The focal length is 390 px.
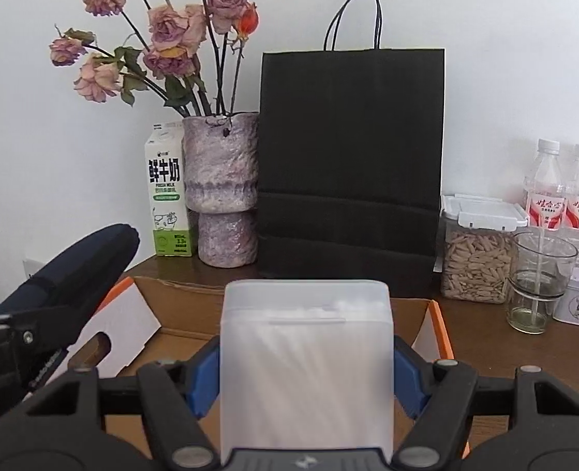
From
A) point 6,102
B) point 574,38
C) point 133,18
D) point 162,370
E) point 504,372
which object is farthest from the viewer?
point 6,102

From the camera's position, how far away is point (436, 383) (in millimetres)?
89

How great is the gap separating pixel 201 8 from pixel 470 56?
37.8cm

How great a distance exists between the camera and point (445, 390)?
7.6 centimetres

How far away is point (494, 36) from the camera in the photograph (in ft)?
1.466

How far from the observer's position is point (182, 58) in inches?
17.46

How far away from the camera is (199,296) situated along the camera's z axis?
0.402 meters

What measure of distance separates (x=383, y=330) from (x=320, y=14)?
562 mm

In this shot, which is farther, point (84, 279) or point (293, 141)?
point (293, 141)

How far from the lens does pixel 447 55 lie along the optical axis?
0.486 meters

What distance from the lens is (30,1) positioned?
770mm

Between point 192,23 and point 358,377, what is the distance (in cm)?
46.2

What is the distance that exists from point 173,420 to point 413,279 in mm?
464

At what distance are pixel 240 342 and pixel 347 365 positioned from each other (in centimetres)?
3.5

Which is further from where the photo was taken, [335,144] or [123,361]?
[335,144]

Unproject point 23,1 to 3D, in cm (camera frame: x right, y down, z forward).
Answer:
(-80.1, -70.4, 78.2)

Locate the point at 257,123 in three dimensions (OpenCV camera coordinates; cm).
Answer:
(-4.5, -15.6, 52.0)

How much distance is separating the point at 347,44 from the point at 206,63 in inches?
8.39

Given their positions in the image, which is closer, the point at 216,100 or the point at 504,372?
the point at 504,372

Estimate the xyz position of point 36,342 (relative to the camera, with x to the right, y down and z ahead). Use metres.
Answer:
(-0.087, 0.035, 0.107)

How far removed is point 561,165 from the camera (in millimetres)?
440

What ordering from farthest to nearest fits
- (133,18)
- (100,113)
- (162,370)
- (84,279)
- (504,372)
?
(100,113) > (133,18) > (504,372) > (84,279) > (162,370)

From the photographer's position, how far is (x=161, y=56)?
0.434m
